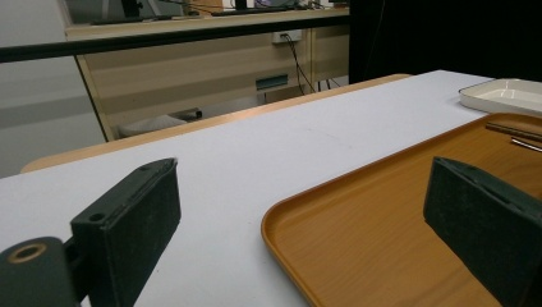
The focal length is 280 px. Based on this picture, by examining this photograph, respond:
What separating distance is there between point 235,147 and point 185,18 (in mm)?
1223

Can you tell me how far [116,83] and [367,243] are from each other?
1.305 m

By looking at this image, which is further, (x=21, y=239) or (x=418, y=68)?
(x=418, y=68)

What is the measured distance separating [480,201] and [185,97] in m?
1.420

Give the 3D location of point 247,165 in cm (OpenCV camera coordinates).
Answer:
(-2.5, 1.4, 30.1)

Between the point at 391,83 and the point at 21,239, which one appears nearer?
the point at 21,239

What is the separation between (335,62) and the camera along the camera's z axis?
170.4 centimetres

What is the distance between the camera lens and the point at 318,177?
10.76 inches

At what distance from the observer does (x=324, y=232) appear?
20.3 centimetres

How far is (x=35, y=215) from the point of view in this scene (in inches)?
9.67

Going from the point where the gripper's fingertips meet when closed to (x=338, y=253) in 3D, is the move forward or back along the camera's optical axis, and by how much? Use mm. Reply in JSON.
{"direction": "forward", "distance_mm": 72}

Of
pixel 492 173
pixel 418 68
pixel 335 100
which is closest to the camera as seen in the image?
pixel 492 173

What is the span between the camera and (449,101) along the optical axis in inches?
17.42

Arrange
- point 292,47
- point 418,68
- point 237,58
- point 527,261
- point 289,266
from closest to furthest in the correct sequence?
1. point 527,261
2. point 289,266
3. point 418,68
4. point 237,58
5. point 292,47

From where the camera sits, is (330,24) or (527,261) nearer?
(527,261)

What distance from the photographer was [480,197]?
0.072 metres

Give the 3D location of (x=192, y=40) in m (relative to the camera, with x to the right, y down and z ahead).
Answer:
(-0.284, -0.411, 1.005)

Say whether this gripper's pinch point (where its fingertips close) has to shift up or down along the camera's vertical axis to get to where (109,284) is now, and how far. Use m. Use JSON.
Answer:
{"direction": "down", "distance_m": 0.023}

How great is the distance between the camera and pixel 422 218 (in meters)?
0.209

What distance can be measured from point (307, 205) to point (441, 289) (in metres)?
0.105

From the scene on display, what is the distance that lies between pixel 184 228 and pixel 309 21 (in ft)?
3.955

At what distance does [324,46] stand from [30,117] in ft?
4.738

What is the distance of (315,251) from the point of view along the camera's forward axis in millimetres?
188

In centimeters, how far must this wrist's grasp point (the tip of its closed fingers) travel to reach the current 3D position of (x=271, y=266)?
9.8

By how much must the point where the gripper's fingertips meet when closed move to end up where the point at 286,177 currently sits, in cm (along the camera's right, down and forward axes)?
(0.6, 1.8, 16.5)

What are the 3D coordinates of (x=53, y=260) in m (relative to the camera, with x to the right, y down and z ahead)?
(-0.042, 0.021, 0.053)

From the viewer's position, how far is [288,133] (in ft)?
1.215
